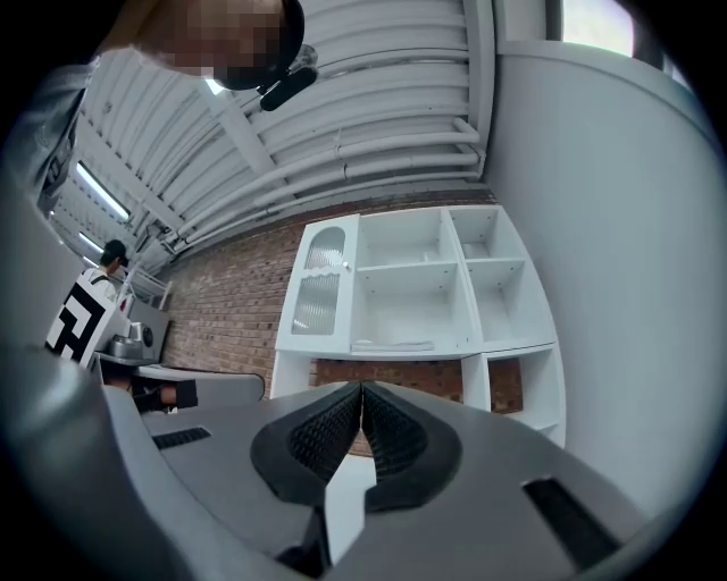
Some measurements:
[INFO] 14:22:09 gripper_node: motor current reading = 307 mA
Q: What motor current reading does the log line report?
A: 307 mA
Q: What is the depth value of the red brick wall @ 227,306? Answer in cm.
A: 121.8
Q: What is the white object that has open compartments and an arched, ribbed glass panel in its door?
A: It is a white cabinet with shelves.
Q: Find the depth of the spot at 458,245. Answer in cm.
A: 61.5
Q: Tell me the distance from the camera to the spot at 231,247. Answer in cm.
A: 162.1
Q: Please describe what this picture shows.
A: The picture shows a wide-angle view from a gripper with dark jaws facing a white cabinet against a brick wall, beneath a white ceiling with pipes, with people partly visible on the left.
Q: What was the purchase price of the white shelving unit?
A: The photo cannot show this.
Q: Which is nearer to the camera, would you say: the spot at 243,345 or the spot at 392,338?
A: spot at 392,338
